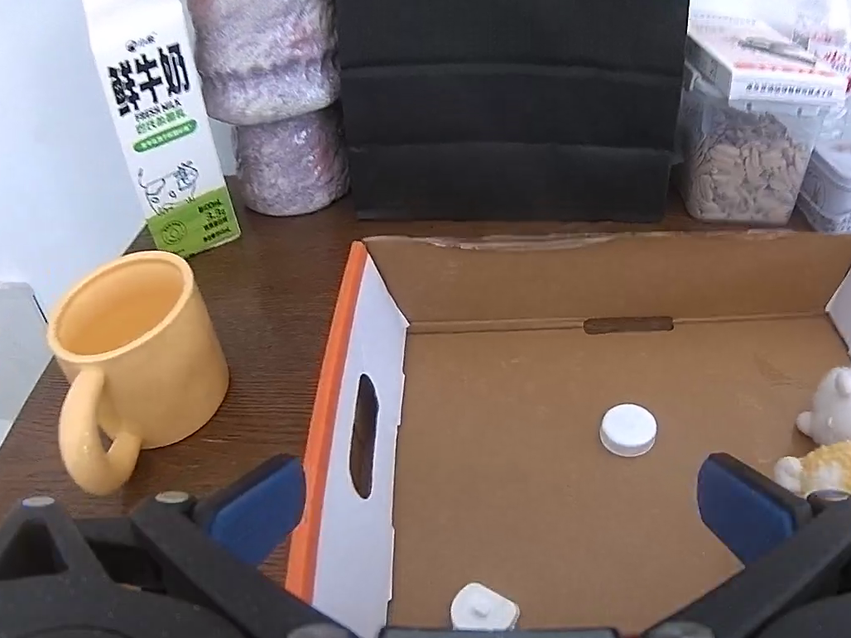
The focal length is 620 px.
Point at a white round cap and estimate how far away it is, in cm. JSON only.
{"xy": [628, 430], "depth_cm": 31.6}
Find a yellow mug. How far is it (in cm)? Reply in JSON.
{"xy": [134, 360], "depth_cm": 27.4}
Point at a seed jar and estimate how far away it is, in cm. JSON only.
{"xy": [747, 165], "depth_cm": 45.8}
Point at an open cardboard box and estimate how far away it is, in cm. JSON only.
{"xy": [850, 285], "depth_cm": 37.2}
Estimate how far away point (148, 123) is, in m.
0.384
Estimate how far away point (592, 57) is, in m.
0.417
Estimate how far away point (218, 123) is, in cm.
48.2
